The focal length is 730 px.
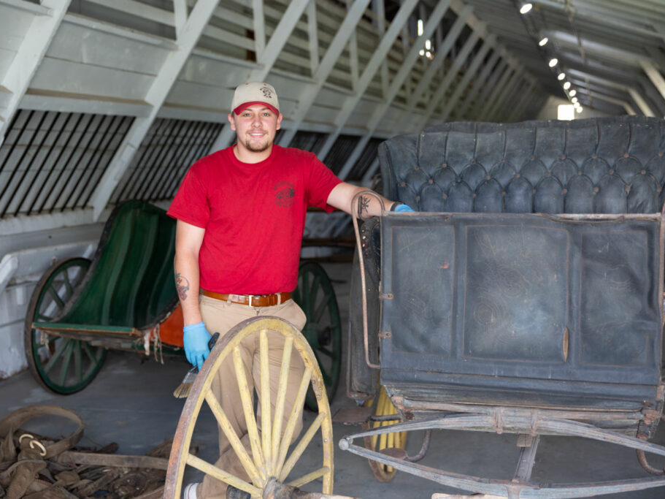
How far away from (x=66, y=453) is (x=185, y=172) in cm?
355

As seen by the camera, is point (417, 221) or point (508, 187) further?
point (508, 187)

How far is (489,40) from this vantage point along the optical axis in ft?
45.4

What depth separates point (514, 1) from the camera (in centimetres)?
949

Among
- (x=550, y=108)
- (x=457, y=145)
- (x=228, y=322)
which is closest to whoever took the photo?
(x=228, y=322)

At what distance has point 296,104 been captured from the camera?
7077 millimetres

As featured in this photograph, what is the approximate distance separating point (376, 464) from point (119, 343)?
152 cm

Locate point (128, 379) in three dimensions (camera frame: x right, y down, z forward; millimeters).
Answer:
(-1285, 817, 4620)

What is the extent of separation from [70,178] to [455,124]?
2722 millimetres

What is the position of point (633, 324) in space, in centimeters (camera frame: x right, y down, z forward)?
(86, 21, 208)

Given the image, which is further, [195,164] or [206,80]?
[206,80]

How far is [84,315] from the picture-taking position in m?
4.14

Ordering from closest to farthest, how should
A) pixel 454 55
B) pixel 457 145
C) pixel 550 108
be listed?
pixel 457 145 → pixel 454 55 → pixel 550 108

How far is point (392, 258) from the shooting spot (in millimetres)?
2296

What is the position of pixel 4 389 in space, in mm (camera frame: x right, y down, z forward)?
(-1951, 830, 4384)

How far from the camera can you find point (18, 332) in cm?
464

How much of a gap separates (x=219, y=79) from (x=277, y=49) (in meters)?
0.71

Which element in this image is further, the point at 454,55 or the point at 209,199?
the point at 454,55

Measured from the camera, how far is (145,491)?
9.56 feet

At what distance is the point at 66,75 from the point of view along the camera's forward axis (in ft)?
13.1

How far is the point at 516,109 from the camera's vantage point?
70.2ft

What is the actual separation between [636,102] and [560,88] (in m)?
6.95

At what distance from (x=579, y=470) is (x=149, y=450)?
6.36ft
